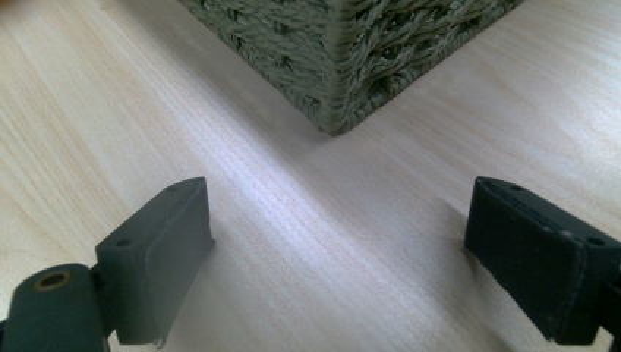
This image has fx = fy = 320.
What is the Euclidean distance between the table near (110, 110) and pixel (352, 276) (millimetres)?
Straight line: 132 mm.

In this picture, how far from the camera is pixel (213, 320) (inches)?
Maybe 4.1 in.

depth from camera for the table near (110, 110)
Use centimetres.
Its depth is about 14.8 cm.

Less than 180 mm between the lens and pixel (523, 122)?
Yes

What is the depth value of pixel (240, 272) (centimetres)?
About 11.2 cm.

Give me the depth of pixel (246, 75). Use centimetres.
About 15.7 cm from the camera.

